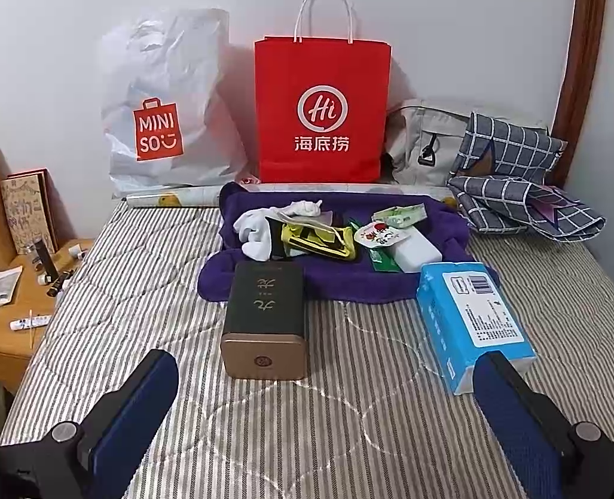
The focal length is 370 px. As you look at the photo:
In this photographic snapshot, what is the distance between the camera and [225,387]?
0.358 meters

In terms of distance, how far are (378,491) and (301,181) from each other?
1.772 feet

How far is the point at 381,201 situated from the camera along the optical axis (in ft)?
2.014

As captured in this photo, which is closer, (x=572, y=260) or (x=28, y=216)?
(x=572, y=260)

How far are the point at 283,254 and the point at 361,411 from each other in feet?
0.775

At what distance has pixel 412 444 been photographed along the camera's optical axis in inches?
12.19

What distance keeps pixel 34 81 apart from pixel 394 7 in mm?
800

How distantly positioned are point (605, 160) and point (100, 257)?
102.7 cm

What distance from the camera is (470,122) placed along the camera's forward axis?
1.937 ft

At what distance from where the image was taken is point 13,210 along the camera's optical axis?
0.735 meters

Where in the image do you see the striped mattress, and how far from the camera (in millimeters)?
[332,433], 322 millimeters

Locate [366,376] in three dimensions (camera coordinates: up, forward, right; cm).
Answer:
(-13.6, 37.6, 6.3)

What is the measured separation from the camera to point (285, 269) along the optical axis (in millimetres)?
415

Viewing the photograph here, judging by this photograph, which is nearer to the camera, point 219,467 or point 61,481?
point 61,481

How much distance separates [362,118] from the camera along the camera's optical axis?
61.2 cm

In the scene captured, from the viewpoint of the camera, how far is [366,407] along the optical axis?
0.345 metres

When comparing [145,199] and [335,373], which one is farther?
[145,199]

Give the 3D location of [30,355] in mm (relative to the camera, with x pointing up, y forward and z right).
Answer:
(-206, 549, -547)
